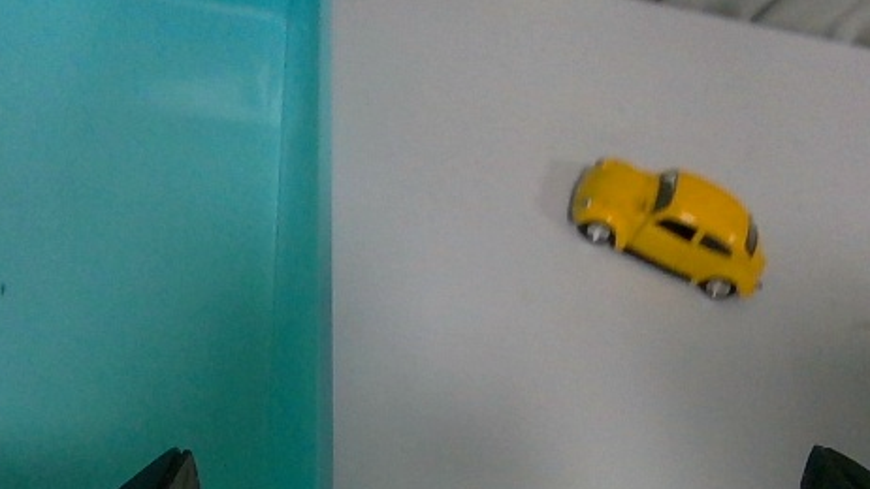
### If the two vertical halves of the frame changed places, would the part of the teal bin located at column 76, row 46 be found to the right of the centre line?
yes

### Suppose two grippers wait at opposite side edges of the image. Which one, right or left, has the shorter reach to the toy located at column 671, row 219?
right

